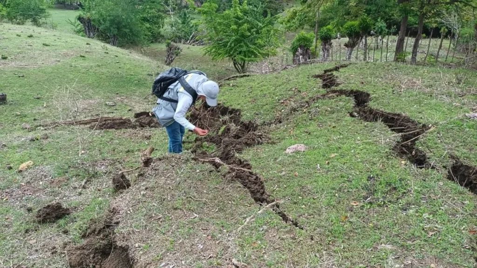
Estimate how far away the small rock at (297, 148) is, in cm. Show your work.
Opposite edges: (285, 151), (307, 147)
Physical span ≈ 31.3 cm
Apparent span = √((307 - 285)² + (151 - 147)²) = 22 px
Focal length ≈ 320 px
Depth = focal length · physical span / apparent span = 320 · 31.3 / 22 = 455.3 cm
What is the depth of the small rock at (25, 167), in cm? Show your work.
Opposite edges: (17, 170), (32, 162)
Physical span ≈ 25.4 cm
Apparent span = √((32 - 17)² + (170 - 162)²) = 17 px
Depth = focal length · physical span / apparent span = 320 · 25.4 / 17 = 478.1 cm
